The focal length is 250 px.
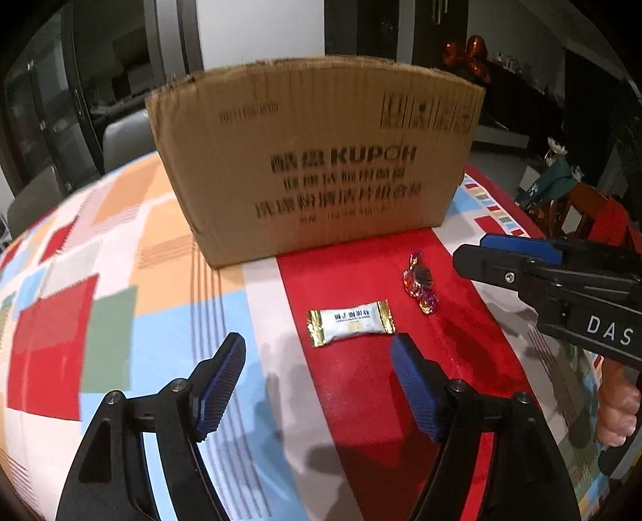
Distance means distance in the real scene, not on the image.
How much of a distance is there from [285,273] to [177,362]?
11.2 centimetres

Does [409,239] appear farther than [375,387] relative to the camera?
Yes

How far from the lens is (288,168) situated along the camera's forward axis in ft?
0.475

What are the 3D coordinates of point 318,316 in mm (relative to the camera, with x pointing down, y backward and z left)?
(30, -168, 0)

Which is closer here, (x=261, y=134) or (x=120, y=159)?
(x=261, y=134)

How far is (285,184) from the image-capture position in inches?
6.06

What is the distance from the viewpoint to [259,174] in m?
0.143

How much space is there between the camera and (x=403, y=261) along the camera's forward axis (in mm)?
207

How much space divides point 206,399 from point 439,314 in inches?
6.65

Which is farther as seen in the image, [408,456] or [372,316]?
[372,316]

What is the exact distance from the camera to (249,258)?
0.666 feet

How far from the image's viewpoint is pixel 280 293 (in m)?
0.189

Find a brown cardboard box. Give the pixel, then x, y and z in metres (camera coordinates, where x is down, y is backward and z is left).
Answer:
[316,160], at (-0.071, -0.145, 0.001)

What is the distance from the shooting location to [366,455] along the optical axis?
0.380 feet

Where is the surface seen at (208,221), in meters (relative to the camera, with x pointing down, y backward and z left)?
(-0.036, -0.160, 0.078)

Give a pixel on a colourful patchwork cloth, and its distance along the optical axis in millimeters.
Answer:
(112, 256), 222 millimeters

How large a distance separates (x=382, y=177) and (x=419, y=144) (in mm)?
38

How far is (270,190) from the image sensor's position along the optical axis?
155 mm

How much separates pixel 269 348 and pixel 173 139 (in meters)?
0.147
